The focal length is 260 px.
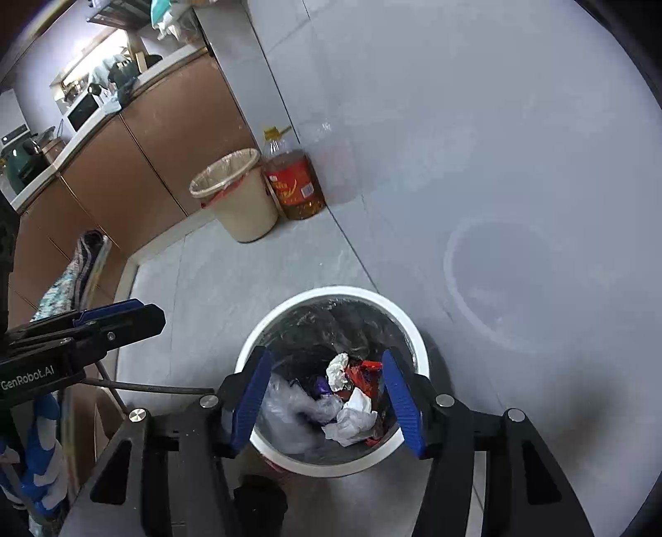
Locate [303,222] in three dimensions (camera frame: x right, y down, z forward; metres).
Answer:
(-0.086, -0.240, 0.915)

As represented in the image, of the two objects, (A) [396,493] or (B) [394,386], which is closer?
(B) [394,386]

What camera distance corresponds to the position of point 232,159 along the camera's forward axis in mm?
851

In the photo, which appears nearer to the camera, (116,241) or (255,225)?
(255,225)

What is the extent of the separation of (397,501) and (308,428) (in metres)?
0.261

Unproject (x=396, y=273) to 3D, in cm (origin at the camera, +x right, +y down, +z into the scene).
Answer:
(11.1, -2.3, 39.8)

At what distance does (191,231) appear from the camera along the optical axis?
1.121 meters

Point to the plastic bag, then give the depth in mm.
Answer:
(289,408), 334 mm

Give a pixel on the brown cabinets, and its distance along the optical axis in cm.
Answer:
(137, 165), 77.6 cm

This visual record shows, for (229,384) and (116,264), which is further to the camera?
(116,264)

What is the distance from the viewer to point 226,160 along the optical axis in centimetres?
85.0

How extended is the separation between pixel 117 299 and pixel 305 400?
3.691 feet

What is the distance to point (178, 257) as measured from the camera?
3.415 feet

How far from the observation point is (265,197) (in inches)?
33.09

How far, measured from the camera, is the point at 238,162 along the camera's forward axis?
85.4 centimetres

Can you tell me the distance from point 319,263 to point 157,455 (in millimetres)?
739

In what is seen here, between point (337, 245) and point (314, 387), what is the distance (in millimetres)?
487

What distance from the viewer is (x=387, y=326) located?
0.338 metres

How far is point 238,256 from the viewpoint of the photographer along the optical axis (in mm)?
908
